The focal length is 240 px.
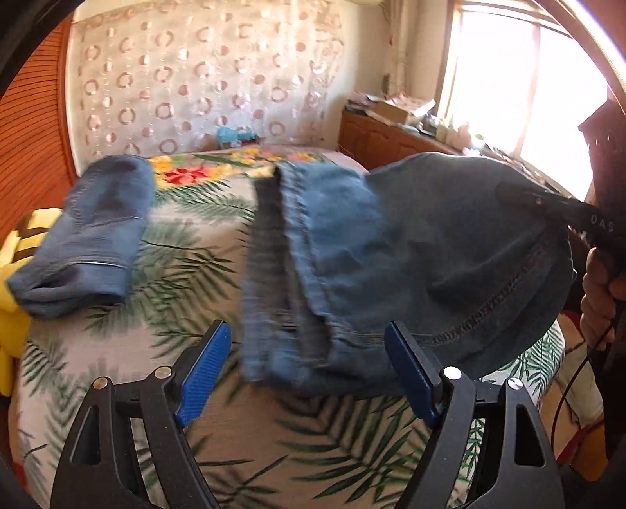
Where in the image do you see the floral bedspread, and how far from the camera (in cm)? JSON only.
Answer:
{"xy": [188, 270], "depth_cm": 21.6}

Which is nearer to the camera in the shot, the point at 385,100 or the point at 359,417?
the point at 359,417

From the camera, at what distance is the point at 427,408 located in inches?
2.32

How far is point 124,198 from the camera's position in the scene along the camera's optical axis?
0.740 feet

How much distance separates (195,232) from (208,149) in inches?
71.39

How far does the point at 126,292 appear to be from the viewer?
0.604ft

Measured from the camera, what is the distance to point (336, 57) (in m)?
1.500

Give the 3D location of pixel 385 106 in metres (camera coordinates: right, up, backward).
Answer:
(0.619, 1.231, -1.538)

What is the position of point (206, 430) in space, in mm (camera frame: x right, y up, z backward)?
(-63, -106, -117)

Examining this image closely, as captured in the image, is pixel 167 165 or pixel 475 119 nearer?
pixel 167 165

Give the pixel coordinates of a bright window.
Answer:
(528, 98)

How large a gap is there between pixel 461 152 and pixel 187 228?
5.411 ft

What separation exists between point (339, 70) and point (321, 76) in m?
0.185

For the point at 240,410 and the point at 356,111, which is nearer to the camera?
the point at 240,410

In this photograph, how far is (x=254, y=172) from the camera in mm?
1006

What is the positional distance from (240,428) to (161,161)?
1.317m

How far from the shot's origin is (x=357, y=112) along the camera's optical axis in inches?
70.33

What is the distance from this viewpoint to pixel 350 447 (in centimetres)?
12.1

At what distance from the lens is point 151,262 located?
21.5 centimetres
